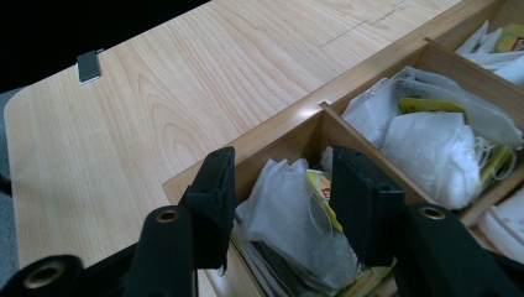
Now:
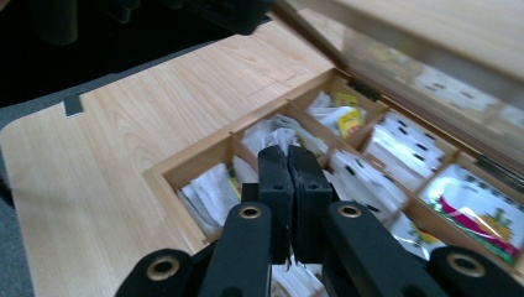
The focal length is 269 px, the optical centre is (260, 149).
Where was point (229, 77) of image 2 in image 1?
[292, 19]
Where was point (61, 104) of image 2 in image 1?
[75, 66]
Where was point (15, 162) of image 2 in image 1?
[19, 144]
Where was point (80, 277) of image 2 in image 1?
out of view
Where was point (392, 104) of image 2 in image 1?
out of view
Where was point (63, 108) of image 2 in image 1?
[77, 71]
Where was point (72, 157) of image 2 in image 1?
[84, 138]
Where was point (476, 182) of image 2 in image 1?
out of view
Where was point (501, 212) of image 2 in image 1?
out of view
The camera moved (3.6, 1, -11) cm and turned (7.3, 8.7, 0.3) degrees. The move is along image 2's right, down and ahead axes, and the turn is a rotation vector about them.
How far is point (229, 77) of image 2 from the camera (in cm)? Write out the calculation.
In image 1: (292, 19)
Lens distortion: small
Without the rotation = (292, 19) rotated by (-7.3, -8.7, -0.3) degrees = (250, 60)
Shift in x = 250 - 229 = 21 px
Pixels from centre = 250 - 260 = -10 px
Depth = (focal length * move right - pixels from centre * move ahead) / shift = (269 * 3.6 - (-10) * (-11)) / 21 = (968.4 - 110) / 21 = 858.4 / 21 = 40.9 cm
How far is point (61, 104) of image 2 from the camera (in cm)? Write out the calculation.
In image 1: (75, 66)
Lens distortion: small
Without the rotation = (75, 66) rotated by (-7.3, -8.7, -0.3) degrees = (15, 95)
Shift in x = 15 - 61 = -46 px
Pixels from centre = 15 - 260 = -245 px
Depth = (focal length * move right - pixels from centre * move ahead) / shift = (269 * 3.6 - (-245) * (-11)) / (-46) = (968.4 - 2695) / (-46) = -1726.6 / (-46) = 37.5 cm
